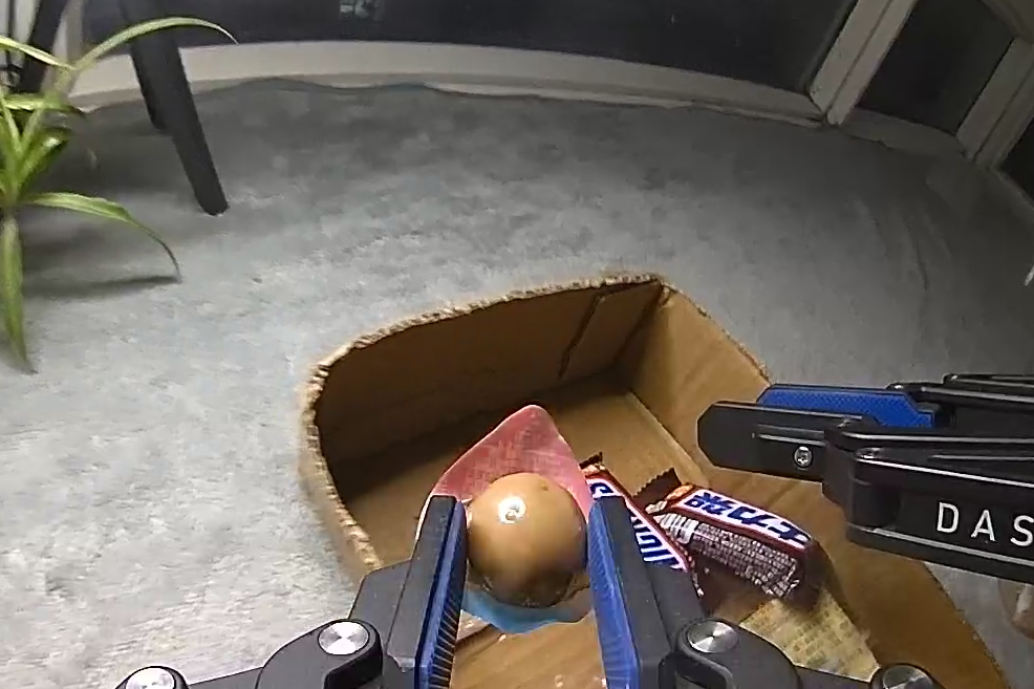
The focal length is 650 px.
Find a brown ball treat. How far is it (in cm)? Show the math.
Position in the image: (524, 520)
Edge pixels: (526, 473), (526, 605)
Span in the image = 605 − 473 = 132 px
Physical span ≈ 2.6 cm
Distance from the camera = focal length × physical span ÷ span in the image = 650 × 2.6 ÷ 132 = 12.8 cm
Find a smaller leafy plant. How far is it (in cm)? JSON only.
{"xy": [0, 142], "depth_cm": 18.6}
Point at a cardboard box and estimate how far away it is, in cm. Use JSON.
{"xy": [623, 359], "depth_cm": 30.1}
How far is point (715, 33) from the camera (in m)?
0.63
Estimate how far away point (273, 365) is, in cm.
25.8
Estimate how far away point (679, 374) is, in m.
0.28
